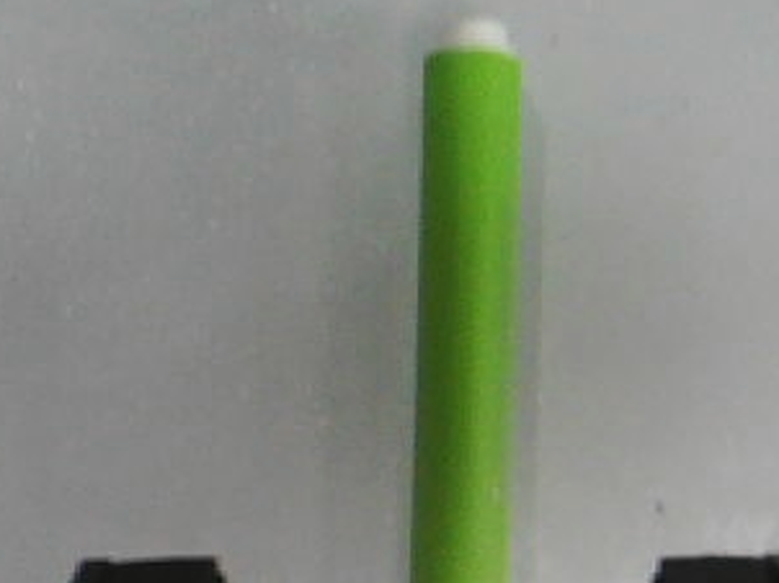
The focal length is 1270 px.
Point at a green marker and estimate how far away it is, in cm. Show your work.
Pixel: (473, 78)
Edges: (416, 446), (511, 448)
Span in the image = sqrt((511 - 416)**2 + (448 - 446)**2) = 95 px
Real span ~ 1.6 cm
Distance from the camera = focal length * real span / span in the image = 1270 * 1.6 / 95 = 21.4 cm
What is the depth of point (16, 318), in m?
0.22
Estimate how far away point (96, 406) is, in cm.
22.1
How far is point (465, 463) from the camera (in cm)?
21.1
